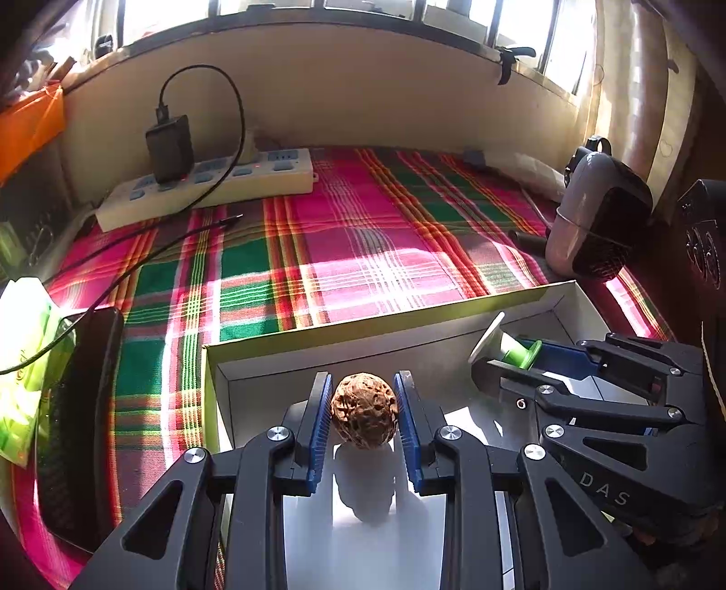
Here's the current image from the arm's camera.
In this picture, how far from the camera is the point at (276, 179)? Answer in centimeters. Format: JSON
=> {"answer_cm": 24.0}
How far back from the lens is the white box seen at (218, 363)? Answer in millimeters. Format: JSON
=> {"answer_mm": 115}
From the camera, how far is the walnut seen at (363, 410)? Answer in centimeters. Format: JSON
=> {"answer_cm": 9.9}
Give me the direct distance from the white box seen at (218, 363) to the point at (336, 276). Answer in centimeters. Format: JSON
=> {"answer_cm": 10.0}
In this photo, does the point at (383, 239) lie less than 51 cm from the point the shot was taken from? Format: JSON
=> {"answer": true}
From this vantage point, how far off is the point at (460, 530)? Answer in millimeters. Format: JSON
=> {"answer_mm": 41}
